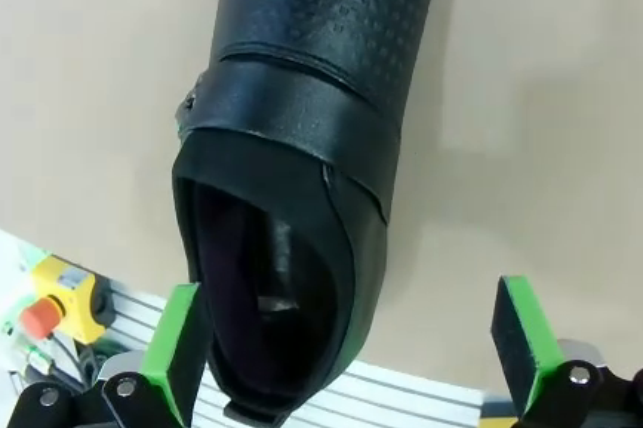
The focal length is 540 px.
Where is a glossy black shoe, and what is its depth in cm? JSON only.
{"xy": [292, 114], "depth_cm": 15.3}
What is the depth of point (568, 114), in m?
0.21
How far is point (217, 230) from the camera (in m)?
0.18
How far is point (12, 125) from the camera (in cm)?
31.5
